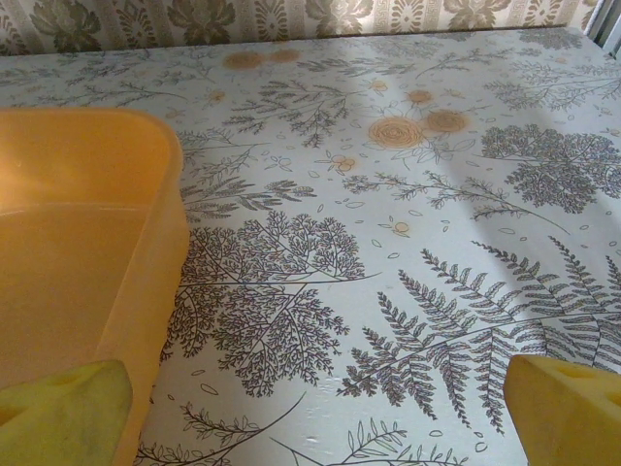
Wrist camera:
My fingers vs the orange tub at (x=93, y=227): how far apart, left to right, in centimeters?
12.9 centimeters to the left
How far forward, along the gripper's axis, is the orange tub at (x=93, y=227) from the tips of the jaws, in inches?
5.2 inches
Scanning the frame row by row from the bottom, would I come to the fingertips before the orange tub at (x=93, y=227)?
yes
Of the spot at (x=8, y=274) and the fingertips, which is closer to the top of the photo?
the spot at (x=8, y=274)
